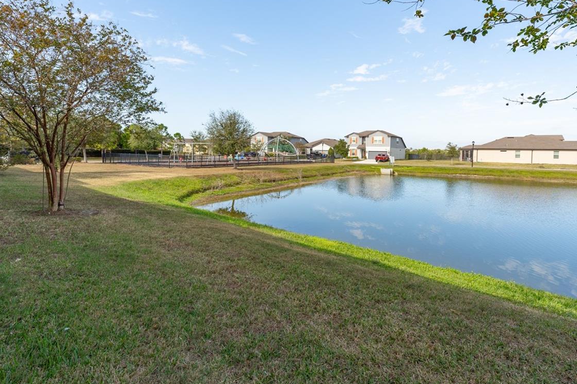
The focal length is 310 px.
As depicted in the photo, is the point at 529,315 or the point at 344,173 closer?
the point at 529,315

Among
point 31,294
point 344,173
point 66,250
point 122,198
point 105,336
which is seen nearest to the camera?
point 105,336

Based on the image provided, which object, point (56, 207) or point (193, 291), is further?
point (56, 207)

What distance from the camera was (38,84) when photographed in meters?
6.84

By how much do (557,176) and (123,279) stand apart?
38.1m

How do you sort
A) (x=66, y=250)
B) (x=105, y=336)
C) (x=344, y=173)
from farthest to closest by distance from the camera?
(x=344, y=173) → (x=66, y=250) → (x=105, y=336)

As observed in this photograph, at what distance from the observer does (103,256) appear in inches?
200

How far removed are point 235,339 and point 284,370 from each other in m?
0.61

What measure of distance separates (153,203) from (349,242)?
7.68 meters

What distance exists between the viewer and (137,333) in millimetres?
3014

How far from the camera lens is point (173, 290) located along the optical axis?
4.00m

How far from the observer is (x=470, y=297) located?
4757 mm

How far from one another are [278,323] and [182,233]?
437 centimetres

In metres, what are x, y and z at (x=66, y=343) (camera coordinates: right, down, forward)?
(-1.81, 1.22, 2.77)

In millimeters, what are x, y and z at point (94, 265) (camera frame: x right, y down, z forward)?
(-2751, 1005, 4677)

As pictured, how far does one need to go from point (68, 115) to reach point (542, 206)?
2205cm

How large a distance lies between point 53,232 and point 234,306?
471cm

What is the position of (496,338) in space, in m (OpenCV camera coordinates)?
(2.19, 1.50, 3.24)

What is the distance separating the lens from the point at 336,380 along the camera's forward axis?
8.13 feet

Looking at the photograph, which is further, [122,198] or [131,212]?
[122,198]

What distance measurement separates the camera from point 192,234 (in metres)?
7.05

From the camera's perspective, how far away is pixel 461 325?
3485 mm

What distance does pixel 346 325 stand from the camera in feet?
11.1
